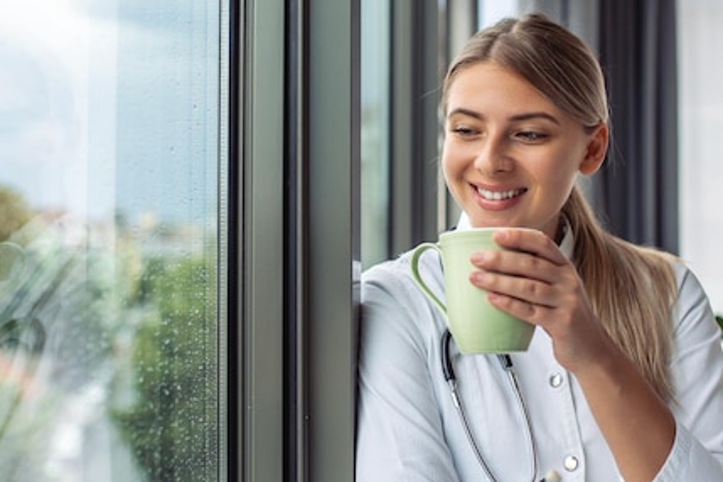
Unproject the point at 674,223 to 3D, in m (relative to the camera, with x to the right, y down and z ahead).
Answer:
(0.95, -0.05, 3.51)

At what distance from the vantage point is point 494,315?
3.03 ft

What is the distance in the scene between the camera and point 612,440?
104 centimetres

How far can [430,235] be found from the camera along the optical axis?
2.57 m

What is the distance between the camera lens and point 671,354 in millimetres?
1220

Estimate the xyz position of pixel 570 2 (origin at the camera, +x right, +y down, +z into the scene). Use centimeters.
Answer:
(59, -67, 324)

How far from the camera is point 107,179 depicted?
2.41 ft

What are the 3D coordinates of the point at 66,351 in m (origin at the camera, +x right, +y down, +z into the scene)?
(-0.17, 0.06, 0.68)

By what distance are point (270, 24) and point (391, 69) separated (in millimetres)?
1337

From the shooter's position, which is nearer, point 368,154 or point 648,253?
point 648,253

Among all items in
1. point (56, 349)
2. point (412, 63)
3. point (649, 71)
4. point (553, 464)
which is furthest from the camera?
point (649, 71)

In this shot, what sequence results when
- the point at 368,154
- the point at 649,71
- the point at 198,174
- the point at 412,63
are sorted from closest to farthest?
the point at 198,174
the point at 368,154
the point at 412,63
the point at 649,71

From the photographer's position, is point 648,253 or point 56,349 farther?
point 648,253

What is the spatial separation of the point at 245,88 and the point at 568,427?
1.54 ft

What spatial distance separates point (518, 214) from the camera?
1144 millimetres

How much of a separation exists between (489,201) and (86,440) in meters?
0.54

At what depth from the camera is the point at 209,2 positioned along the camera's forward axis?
982 mm

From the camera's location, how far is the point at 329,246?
1.07m

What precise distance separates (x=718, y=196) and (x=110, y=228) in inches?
149

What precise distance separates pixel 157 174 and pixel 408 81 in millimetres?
1596

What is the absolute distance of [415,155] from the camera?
2459 mm

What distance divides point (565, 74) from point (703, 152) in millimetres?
3235
